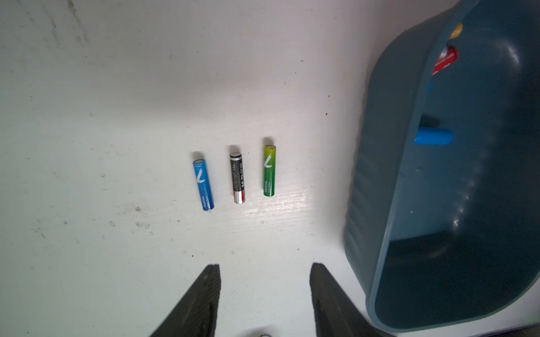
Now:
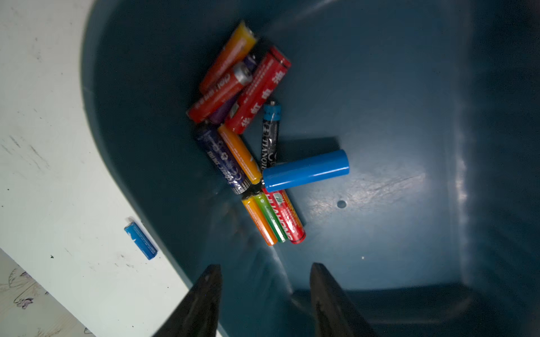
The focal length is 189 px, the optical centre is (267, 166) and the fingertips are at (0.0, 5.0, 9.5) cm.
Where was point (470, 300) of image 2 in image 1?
[451, 240]
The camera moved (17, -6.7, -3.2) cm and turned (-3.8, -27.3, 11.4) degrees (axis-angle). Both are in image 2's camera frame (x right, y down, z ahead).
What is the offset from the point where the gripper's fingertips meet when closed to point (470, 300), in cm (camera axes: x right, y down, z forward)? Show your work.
In image 1: (451, 240)
Lens distortion: small
Corrected for the turn = (451, 240) rotated by (3.8, 27.3, -11.4) degrees = (853, 210)
Shift in x = 853 - 470 = 383 px
Pixels from centre = 853 - 267 = 586 px
Depth = (focal length * move right - pixels from centre * move ahead) / shift = (189 * 17 - 586 * (-3.2)) / 383 = (3213 - (-1875.2)) / 383 = 5088.2 / 383 = 13.3 cm
Right of the camera ~ 14.3 cm
Down from the camera ~ 8.9 cm
From the fingertips = (right, down, depth) - fingertips = (14.3, 8.9, 13.3) - (0.0, 5.0, 9.5) = (14.3, 3.9, 3.8) cm
Between the fingers? no
